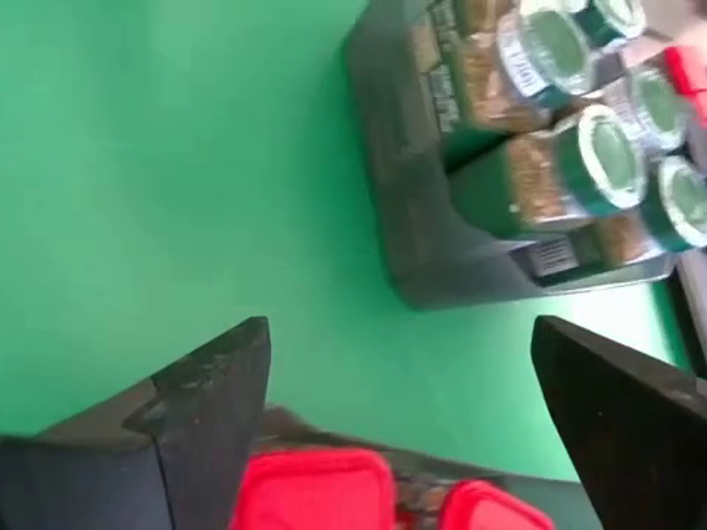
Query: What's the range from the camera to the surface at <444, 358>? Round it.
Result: 26 cm.
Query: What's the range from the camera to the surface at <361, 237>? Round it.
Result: 25 cm.
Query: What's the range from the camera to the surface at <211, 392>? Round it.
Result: 7 cm.
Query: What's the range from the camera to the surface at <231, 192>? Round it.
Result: 22 cm.
